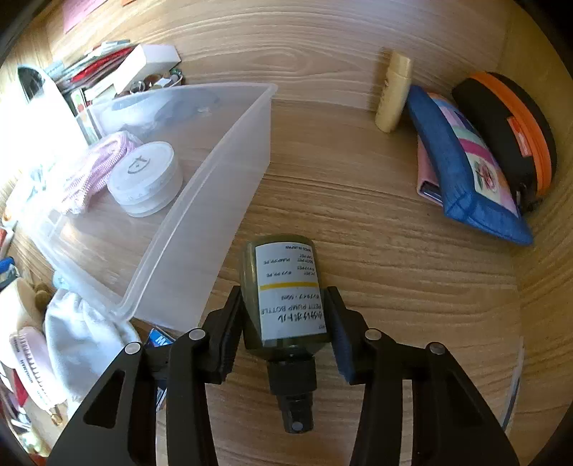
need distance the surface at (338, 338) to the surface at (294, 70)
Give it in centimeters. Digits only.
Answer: 28.9
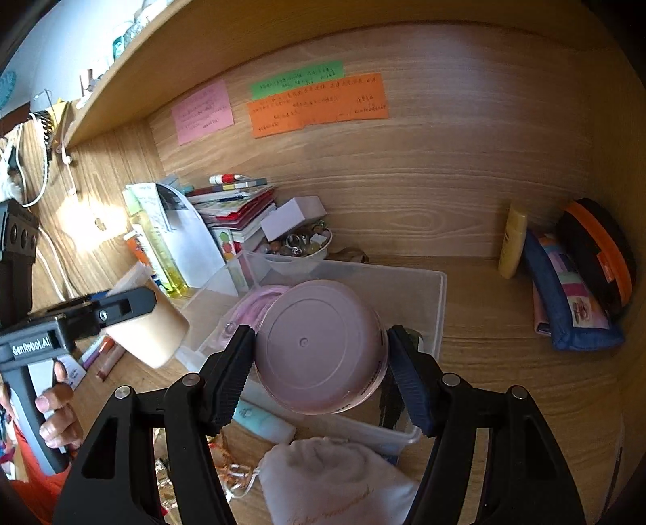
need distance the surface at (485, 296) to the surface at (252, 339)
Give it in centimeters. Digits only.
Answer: 29.2
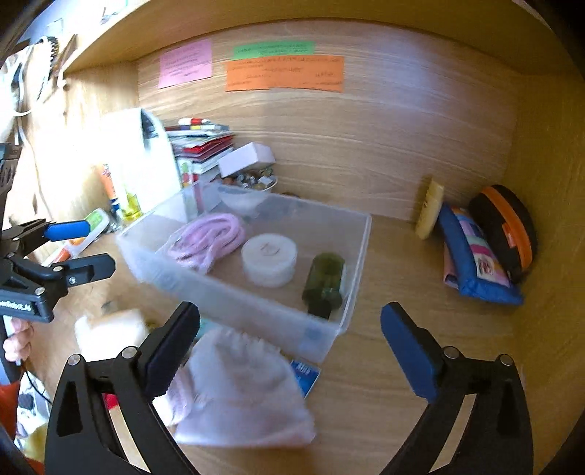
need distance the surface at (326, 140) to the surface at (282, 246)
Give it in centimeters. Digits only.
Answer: 20.3
